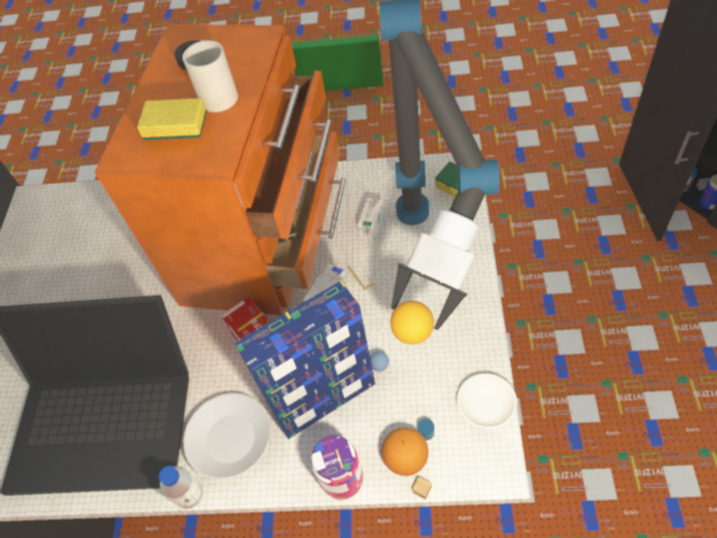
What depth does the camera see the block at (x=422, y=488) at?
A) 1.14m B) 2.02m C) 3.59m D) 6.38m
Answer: A
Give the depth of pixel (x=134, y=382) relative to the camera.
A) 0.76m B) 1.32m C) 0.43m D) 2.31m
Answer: B
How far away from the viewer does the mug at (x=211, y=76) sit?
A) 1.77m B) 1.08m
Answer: B
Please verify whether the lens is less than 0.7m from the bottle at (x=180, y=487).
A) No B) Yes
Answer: A
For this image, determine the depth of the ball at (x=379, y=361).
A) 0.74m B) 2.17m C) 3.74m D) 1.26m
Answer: D
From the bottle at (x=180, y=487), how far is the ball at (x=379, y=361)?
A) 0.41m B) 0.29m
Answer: A
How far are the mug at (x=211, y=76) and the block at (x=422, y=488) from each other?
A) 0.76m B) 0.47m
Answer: A
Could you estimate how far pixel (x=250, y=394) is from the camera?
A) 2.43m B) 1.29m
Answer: B
